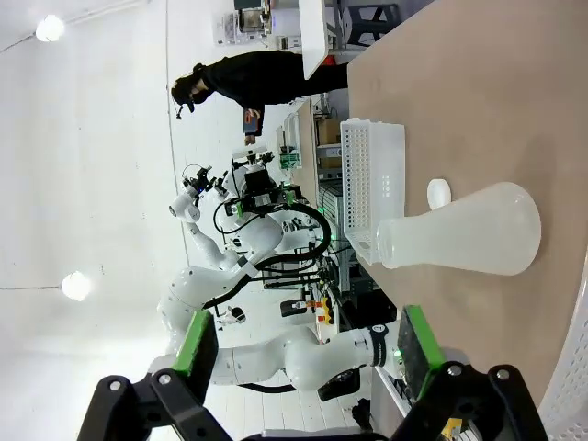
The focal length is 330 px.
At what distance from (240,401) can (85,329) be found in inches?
108.97

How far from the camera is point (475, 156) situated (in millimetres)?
387

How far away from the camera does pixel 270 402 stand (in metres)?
3.144

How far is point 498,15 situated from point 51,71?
15.917 ft

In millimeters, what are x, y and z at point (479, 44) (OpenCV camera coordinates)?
(229, -227, 328)

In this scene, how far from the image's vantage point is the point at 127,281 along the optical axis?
4.185 metres

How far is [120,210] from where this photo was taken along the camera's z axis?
3.909 m

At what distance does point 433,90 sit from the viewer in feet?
1.523

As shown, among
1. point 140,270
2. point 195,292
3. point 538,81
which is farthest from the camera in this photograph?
point 140,270

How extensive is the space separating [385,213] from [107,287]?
4624mm

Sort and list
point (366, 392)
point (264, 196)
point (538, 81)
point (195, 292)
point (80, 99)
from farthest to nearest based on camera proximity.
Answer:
point (80, 99) > point (366, 392) > point (195, 292) > point (264, 196) > point (538, 81)

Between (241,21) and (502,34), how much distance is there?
386.2 cm

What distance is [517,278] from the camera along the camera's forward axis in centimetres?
32.3

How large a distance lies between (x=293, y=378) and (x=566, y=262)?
71.2 cm

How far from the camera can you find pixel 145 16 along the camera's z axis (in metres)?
3.250

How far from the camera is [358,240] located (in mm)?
783

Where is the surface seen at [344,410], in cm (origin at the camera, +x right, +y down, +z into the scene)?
(49.1, 190.3, 303.3)

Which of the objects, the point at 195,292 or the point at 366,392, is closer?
the point at 195,292

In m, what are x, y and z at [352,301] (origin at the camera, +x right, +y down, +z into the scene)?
(0.467, 0.638, 2.697)

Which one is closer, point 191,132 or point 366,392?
point 366,392

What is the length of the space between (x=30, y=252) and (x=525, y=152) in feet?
17.664

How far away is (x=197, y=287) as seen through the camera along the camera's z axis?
0.832 meters

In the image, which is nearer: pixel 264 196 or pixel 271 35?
pixel 264 196
